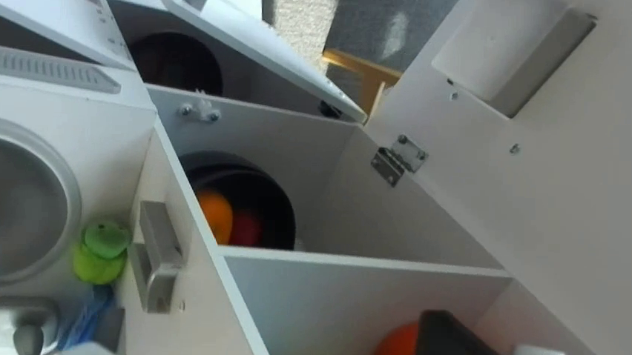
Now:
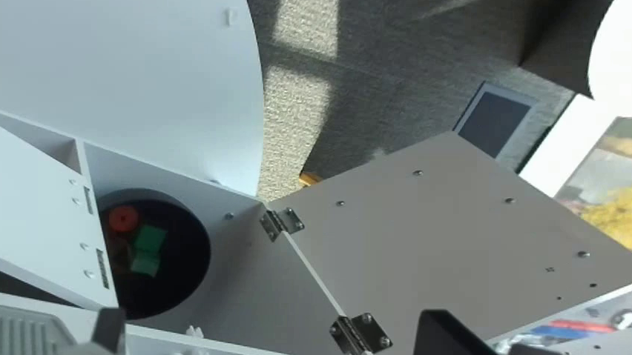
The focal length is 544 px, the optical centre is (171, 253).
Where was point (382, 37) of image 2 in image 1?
out of view
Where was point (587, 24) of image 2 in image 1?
out of view
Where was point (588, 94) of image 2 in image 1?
out of view
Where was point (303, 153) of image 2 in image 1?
[322, 31]
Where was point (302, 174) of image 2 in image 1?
[325, 52]
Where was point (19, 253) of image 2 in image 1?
[64, 30]
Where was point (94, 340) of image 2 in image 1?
on the gripper
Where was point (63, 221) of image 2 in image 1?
[92, 26]
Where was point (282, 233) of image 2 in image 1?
hidden
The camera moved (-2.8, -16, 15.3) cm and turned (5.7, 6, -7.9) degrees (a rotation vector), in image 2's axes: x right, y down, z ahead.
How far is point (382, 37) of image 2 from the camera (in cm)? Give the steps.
Same point in image 1: out of view, so can't triangulate
Depth by eye ~ 143.7 cm
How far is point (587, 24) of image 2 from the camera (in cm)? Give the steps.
Same point in image 1: out of view, so can't triangulate
Depth by eye ~ 126.5 cm
